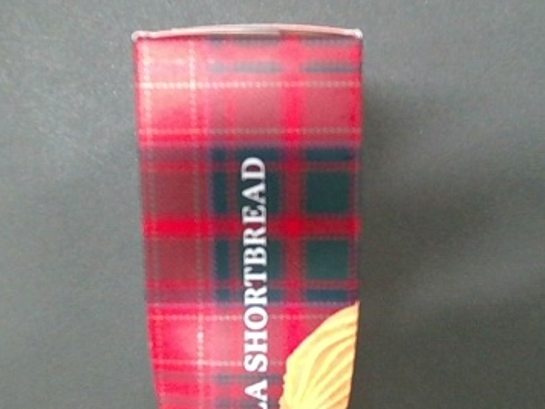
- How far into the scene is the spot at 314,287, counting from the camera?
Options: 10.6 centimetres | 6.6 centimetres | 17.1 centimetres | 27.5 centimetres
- 10.6 centimetres
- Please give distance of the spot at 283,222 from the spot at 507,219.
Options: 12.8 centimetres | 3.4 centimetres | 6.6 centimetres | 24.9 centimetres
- 12.8 centimetres
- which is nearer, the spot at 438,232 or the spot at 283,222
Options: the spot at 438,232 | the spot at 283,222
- the spot at 283,222
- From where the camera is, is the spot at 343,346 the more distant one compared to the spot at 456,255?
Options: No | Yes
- No
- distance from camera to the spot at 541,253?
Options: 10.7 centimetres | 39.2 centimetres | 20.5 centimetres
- 20.5 centimetres
